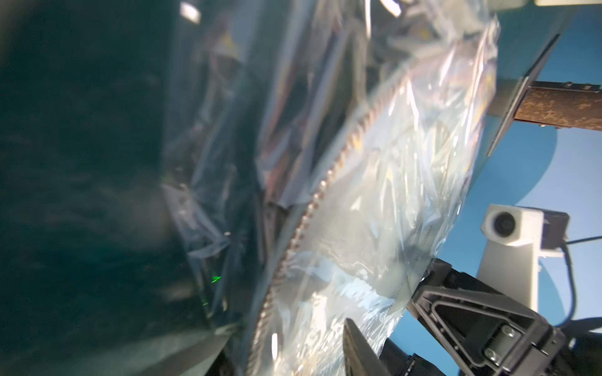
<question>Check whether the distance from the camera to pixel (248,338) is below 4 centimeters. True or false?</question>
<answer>False</answer>
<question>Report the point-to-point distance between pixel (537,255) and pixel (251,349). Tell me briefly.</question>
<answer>It's about 23.9 centimeters.</answer>
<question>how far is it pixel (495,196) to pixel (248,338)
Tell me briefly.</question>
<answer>Somewhere around 66.0 centimeters.</answer>
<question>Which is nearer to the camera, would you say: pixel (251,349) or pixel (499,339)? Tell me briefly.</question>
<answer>Pixel (251,349) is closest.</answer>
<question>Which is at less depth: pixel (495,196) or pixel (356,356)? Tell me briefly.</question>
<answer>Going with pixel (356,356).</answer>
